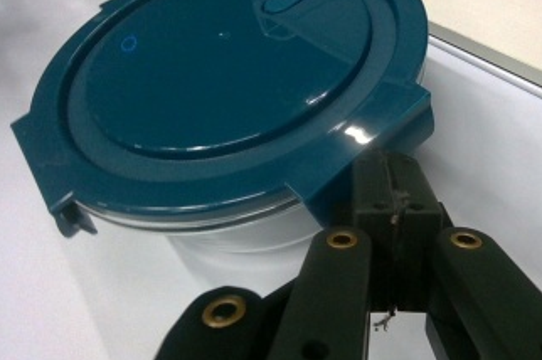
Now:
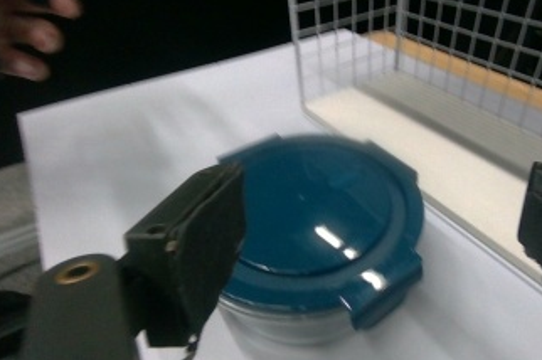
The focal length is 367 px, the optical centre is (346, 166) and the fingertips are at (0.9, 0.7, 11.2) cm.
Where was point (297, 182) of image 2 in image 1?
[216, 15]
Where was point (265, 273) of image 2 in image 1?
[164, 158]
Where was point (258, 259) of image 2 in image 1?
[152, 140]
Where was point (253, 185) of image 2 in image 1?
[148, 31]
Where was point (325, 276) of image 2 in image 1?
[266, 146]
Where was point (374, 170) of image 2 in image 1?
out of view
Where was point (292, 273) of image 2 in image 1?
[208, 150]
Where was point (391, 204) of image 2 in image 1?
[371, 19]
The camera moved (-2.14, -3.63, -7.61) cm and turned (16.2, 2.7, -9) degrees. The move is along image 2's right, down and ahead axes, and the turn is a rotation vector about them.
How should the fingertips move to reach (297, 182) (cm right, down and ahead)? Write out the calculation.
In image 1: (216, 15)
Lens distortion: small
Corrected for the turn = (216, 15) rotated by (-16.2, -2.7, 9) degrees = (223, 106)
Parallax in y = 106 − 182 = -76 px
Pixels from centre = 106 − 166 = -60 px
Depth = (focal length × move down − pixels from centre × move ahead) / parallax = (367 × (-3.63) − (-60) × (-7.61)) / (-76) = (-1332.21 − 456.6) / (-76) = -1788.81 / (-76) = 23.5 cm
Right of the camera = (x − centre x) × depth / focal length = (297 − 346) × 23.5 / 367 = -3.1 cm
Down from the camera = (y − centre y) × depth / focal length = (182 − 166) × 23.5 / 367 = 1.0 cm
Offset = (right, down, depth) − fingertips = (-3.1, 1.0, 23.5) − (0.9, 0.7, 11.2) = (-4.0, 0.3, 12.3) cm
Would closing now pinch that exact spot? no
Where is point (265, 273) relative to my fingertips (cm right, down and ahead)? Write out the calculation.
In image 1: (164, 158)
Lens distortion: small
Corrected for the turn = (164, 158) rotated by (-16.2, -2.7, 9) degrees = (133, 233)
Parallax in x = 133 − 265 = -132 px
Pixels from centre = 133 − 346 = -213 px
Depth = (focal length × move right − pixels from centre × move ahead) / parallax = (367 × (-2.14) − (-213) × (-7.61)) / (-132) = (-785.38 − 1620.93) / (-132) = -2406.31 / (-132) = 18.2 cm
Right of the camera = (x − centre x) × depth / focal length = (265 − 346) × 18.2 / 367 = -4.0 cm
Down from the camera = (y − centre y) × depth / focal length = (273 − 166) × 18.2 / 367 = 5.3 cm
Offset = (right, down, depth) − fingertips = (-4.0, 5.3, 18.2) − (0.9, 0.7, 11.2) = (-4.9, 4.6, 7.0) cm
Would closing now pinch that exact spot? no
